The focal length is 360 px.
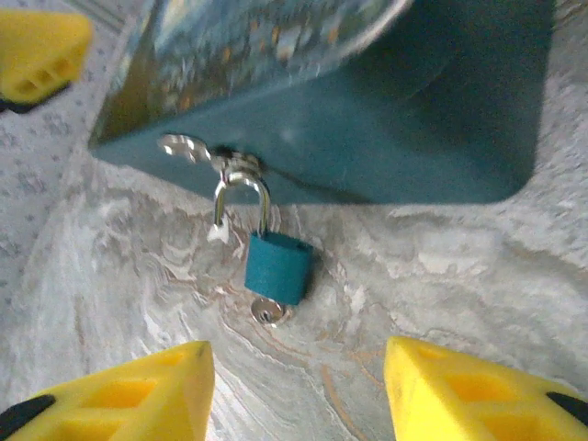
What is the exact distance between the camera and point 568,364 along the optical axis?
8.1cm

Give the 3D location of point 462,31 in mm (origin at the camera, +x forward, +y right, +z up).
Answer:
(65, 30, 34)

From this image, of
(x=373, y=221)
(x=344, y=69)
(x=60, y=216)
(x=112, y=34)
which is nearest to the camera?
(x=344, y=69)

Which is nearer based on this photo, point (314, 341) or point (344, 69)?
point (344, 69)

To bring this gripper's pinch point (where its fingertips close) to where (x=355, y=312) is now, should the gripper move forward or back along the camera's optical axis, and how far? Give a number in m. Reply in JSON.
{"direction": "forward", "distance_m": 0.032}

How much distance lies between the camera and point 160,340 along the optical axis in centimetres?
21.1

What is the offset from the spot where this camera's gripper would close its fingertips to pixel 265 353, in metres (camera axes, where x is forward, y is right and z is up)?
(0.055, -0.014, -0.020)

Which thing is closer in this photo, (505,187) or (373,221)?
(505,187)

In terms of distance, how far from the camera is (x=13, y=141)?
1.940 feet

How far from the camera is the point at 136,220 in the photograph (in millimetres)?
299

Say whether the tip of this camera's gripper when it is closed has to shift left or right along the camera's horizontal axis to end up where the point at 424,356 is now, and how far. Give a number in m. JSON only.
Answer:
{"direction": "right", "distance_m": 0.028}

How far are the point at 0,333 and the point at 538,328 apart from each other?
676mm

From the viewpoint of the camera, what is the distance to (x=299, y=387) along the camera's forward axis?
0.132m

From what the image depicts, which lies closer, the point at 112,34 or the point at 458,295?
the point at 458,295

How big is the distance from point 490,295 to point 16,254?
71.4cm

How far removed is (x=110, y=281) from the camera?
294 millimetres

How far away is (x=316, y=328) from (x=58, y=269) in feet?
1.327

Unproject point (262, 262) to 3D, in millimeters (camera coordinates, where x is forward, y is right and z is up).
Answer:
(134, -12, -16)

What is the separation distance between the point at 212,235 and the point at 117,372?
13.6 cm

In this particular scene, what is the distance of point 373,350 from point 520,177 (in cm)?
6.8

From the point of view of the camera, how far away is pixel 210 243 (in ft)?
0.677

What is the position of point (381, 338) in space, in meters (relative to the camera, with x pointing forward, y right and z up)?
(0.116, 0.028, -0.038)

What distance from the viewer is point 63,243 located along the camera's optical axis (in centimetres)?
44.2

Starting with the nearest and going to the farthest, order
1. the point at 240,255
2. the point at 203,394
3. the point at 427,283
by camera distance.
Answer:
the point at 203,394 → the point at 427,283 → the point at 240,255

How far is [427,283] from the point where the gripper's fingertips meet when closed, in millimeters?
47

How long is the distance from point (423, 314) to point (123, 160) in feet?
0.442

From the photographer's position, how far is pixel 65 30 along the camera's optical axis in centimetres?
19.1
